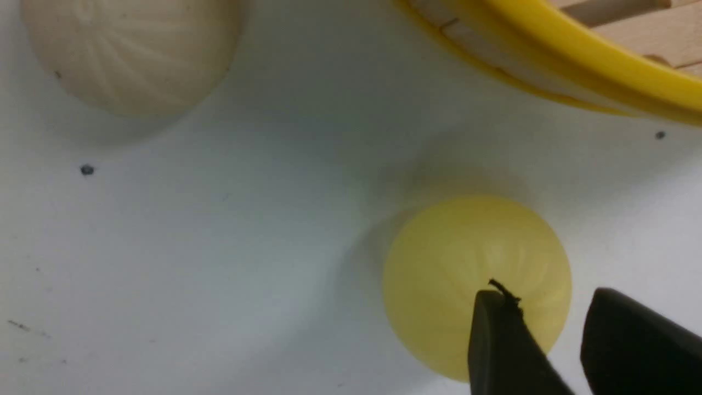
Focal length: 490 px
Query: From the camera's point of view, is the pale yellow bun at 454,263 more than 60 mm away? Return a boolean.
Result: true
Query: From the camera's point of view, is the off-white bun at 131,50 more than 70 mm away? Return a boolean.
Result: true
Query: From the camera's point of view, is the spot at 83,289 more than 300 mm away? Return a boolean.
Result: false
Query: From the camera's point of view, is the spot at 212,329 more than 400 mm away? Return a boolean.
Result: false
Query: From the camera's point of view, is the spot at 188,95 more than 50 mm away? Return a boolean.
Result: true
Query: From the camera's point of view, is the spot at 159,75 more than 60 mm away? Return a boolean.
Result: true
